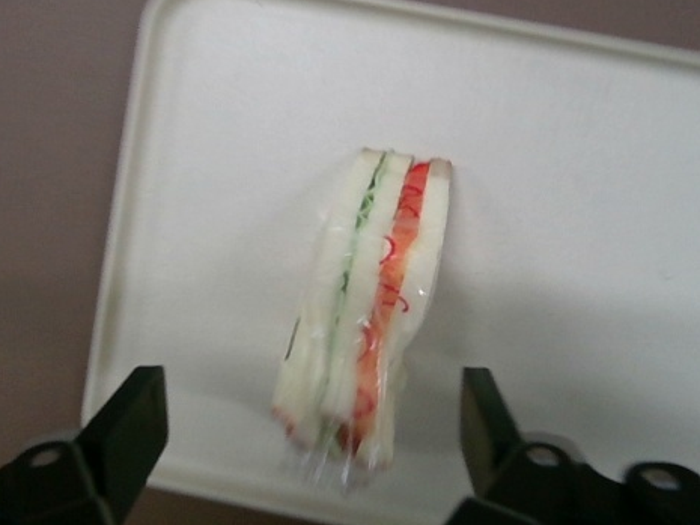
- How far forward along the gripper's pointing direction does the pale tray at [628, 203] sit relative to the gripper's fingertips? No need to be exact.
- 13 cm.
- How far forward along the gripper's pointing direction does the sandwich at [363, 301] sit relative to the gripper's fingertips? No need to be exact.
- 7 cm.
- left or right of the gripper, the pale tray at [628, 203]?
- Right.
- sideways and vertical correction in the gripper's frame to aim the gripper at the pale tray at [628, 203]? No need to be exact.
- 14 cm right, 3 cm up.
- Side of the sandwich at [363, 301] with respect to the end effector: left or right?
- Right.
